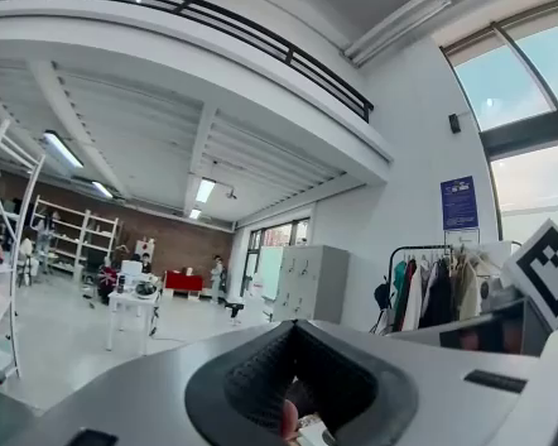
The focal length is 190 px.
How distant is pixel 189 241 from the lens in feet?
18.43

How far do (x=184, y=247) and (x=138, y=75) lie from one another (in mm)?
5170

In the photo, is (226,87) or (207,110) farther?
(207,110)

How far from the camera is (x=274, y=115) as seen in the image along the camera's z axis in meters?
1.43

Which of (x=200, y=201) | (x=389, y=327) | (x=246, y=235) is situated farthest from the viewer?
(x=246, y=235)

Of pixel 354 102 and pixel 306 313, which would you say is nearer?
pixel 306 313

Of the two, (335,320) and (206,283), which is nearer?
(335,320)

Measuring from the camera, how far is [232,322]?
3.93 meters

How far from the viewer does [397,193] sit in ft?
6.03

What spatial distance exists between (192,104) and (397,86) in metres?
2.64

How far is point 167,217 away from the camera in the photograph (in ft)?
17.74

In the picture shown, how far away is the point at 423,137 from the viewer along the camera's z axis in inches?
64.78

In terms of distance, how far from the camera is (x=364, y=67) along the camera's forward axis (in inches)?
107.52

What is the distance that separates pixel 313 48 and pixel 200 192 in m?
2.94

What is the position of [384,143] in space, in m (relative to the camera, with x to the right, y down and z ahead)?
(1.217, -0.938, 1.947)

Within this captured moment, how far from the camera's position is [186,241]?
5.57 m

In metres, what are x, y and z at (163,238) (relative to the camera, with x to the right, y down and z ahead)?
(-3.469, 0.444, 5.287)

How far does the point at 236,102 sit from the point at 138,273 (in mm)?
3938

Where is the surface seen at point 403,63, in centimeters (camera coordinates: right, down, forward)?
(177.9, -236.1, 198.4)

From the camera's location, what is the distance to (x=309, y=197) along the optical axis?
3.13 meters

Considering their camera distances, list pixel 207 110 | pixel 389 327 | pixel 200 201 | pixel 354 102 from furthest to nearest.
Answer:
1. pixel 200 201
2. pixel 354 102
3. pixel 207 110
4. pixel 389 327

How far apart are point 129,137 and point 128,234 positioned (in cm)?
374.6

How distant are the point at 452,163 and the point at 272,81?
5.856ft
